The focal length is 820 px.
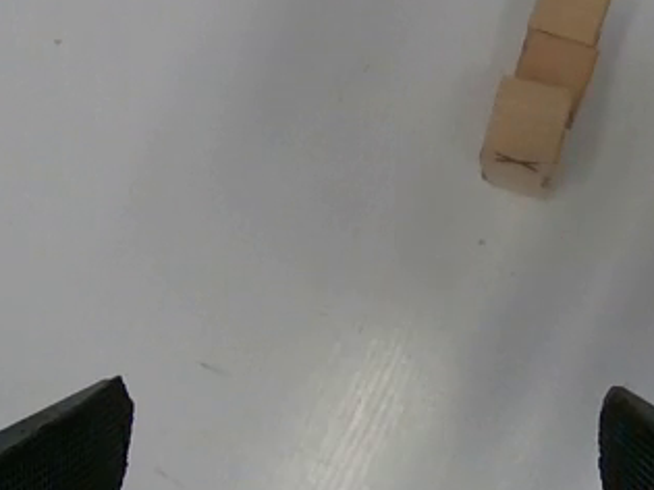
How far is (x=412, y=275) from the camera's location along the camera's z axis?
0.429 meters

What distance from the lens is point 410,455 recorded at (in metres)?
0.419

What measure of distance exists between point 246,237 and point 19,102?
160mm

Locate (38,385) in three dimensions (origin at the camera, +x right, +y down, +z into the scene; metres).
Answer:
(-0.163, 0.080, 0.470)

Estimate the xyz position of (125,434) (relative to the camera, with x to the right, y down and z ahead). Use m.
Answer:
(-0.037, 0.035, 0.152)

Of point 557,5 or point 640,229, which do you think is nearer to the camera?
point 557,5

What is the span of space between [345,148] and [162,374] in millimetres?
160

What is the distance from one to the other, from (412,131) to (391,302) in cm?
9.2

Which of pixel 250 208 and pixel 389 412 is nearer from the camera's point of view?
pixel 389 412

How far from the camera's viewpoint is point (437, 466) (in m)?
0.415

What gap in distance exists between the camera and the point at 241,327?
44.7 centimetres

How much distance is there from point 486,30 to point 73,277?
0.875 ft

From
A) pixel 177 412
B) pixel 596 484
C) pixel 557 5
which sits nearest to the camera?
pixel 557 5

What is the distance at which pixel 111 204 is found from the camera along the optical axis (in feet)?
1.549

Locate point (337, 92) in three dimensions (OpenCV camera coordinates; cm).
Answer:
(0.6, -8.2, 45.0)

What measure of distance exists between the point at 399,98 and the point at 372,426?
0.176 m

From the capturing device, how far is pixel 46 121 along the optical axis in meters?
0.487

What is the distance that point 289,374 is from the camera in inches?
17.24

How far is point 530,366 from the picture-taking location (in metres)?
0.410

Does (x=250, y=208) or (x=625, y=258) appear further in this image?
(x=250, y=208)

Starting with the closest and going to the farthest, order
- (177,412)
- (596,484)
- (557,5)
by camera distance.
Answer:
(557,5) → (596,484) → (177,412)

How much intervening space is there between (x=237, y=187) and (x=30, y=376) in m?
0.161

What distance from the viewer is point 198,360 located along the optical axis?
45.0 cm
